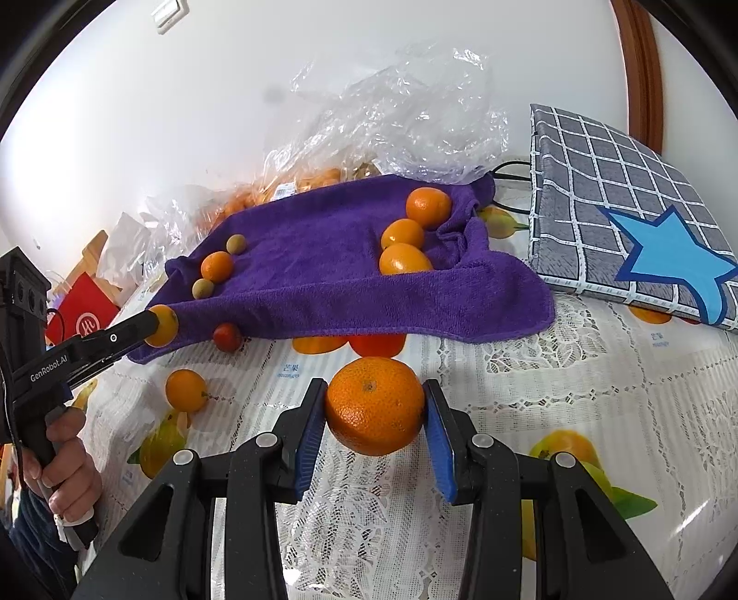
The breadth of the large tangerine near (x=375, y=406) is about 3.7cm.
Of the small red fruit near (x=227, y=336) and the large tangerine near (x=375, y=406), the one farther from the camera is the small red fruit.
